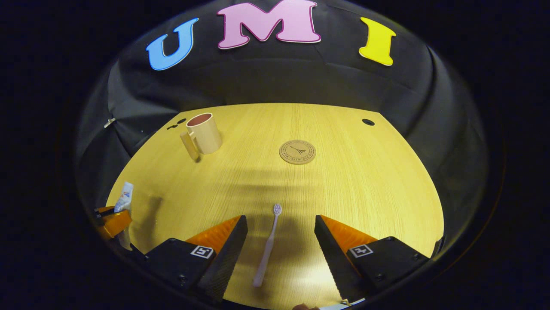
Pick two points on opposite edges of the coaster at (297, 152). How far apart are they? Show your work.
Real span: about 8.9 cm
Opposite edges: (279, 152), (315, 152)
Apparent span = 315 - 279 = 36 px
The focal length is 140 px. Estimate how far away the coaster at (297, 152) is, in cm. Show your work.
Depth = focal length * real span / apparent span = 140 * 8.9 / 36 = 34.6 cm
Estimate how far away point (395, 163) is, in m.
0.282
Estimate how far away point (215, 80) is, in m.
0.462
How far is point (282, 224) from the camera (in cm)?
20.6
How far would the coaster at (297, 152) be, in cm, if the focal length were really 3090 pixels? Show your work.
Depth = focal length * real span / apparent span = 3090 * 8.9 / 36 = 763.9 cm
